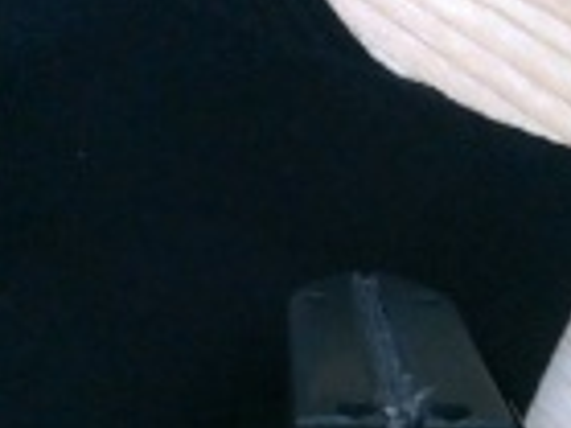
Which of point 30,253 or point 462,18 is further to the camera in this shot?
point 462,18

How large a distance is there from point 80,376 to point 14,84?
4.0 cm

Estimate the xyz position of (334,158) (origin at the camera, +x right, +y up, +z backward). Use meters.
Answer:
(0.006, 0.007, -0.112)

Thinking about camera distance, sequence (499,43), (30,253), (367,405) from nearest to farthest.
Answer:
(367,405) → (30,253) → (499,43)

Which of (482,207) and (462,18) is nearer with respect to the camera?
(482,207)

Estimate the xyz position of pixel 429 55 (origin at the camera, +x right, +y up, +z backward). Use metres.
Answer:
(0.022, 0.024, -0.144)

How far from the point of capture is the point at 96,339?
3.82 inches

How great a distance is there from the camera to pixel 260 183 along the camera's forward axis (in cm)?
11.1

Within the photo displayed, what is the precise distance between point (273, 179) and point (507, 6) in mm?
60

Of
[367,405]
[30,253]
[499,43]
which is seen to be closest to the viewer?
[367,405]

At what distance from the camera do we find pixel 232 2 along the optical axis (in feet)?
0.43

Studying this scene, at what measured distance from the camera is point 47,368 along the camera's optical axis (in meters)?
0.10

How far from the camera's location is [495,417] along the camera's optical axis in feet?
0.25

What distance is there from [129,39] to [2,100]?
1.9 cm

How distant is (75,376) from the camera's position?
0.10m

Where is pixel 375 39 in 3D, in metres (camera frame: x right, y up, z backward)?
(0.014, 0.027, -0.145)

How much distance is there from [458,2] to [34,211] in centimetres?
8.0

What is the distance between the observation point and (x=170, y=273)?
10.3 centimetres

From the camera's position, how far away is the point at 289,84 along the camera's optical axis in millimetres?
118

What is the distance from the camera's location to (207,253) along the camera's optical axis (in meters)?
0.10

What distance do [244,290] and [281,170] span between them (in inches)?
0.69

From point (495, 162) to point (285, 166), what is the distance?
26 millimetres

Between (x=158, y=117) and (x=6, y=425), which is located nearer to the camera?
(x=6, y=425)
